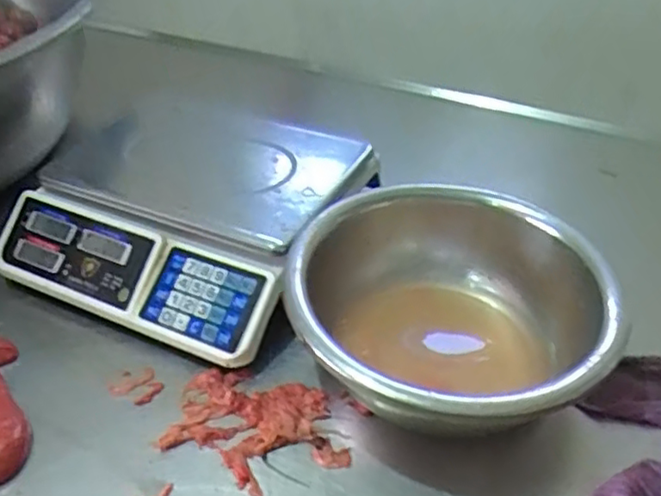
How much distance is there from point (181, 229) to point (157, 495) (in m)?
0.26

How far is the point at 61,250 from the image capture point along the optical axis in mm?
671

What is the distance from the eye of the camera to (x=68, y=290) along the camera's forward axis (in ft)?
2.17

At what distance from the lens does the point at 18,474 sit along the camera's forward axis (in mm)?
528

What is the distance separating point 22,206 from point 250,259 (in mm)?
274

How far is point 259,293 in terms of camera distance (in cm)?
60.2

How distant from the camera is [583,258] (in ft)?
1.85

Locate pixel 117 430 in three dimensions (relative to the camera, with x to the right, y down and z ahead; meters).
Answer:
(-0.187, 0.160, 0.564)

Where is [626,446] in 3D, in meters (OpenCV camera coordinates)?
(0.260, 0.174, 0.565)

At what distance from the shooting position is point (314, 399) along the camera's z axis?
0.58 metres

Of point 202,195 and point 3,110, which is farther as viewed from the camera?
point 202,195

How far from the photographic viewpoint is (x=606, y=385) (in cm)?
57.7

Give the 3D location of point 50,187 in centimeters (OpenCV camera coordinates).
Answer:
(-30.8, -6.7, 70.8)

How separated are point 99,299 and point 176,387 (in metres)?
0.12

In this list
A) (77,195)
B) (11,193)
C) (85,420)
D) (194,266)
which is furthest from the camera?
(11,193)

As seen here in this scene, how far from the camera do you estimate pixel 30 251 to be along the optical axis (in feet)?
2.23

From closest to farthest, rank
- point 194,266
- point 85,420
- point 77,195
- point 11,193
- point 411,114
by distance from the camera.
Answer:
point 85,420 → point 194,266 → point 77,195 → point 11,193 → point 411,114

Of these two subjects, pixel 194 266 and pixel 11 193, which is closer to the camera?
pixel 194 266

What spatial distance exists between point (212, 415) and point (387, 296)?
0.21 meters

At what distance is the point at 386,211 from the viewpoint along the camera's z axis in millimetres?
656

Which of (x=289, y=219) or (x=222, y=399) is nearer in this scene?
(x=222, y=399)

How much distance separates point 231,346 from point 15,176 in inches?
14.42

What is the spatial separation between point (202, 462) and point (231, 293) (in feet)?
0.51
